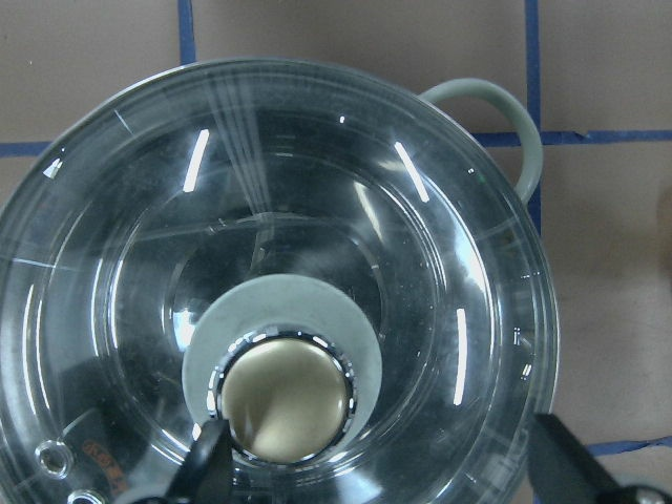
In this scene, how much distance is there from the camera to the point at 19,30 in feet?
1.00

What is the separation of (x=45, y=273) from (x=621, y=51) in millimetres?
392

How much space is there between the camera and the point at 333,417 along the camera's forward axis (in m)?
0.15

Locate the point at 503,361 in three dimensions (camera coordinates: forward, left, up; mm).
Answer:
(215, -72, -49)

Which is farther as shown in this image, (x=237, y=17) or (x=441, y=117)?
(x=237, y=17)

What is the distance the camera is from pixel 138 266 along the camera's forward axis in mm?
218

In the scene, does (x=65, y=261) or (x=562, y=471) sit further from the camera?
(x=65, y=261)

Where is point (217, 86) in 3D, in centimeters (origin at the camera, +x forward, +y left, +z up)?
(19.0, 4.8, 6.4)

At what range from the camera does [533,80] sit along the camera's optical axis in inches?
13.64

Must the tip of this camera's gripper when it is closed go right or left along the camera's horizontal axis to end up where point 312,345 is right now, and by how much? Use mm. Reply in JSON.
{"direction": "left", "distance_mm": 20}

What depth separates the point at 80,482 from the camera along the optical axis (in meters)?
0.19

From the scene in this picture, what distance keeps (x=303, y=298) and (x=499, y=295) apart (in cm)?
9.4

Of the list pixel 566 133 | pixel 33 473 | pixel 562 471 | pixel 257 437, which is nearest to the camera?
pixel 562 471

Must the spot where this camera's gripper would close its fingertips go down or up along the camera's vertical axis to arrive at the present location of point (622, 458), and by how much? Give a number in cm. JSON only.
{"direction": "down", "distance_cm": 10.2}

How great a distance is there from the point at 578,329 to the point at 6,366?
0.35 m

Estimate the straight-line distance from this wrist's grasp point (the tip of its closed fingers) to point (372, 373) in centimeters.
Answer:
1.9

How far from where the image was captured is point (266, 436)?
0.471 ft

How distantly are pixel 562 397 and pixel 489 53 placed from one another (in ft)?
0.85

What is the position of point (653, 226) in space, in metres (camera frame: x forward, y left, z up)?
(0.365, -0.236, 0.019)

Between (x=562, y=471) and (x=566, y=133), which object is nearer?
(x=562, y=471)

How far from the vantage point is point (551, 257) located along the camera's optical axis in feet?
1.17

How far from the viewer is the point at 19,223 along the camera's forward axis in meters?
0.18

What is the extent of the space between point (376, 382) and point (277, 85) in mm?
120

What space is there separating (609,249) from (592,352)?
7.8 centimetres

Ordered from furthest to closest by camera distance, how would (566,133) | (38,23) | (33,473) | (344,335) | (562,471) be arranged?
(566,133) → (38,23) → (33,473) → (344,335) → (562,471)

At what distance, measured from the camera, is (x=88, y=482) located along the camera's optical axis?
19.2 cm

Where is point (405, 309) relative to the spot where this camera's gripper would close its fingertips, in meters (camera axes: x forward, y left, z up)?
(0.070, -0.019, 0.031)
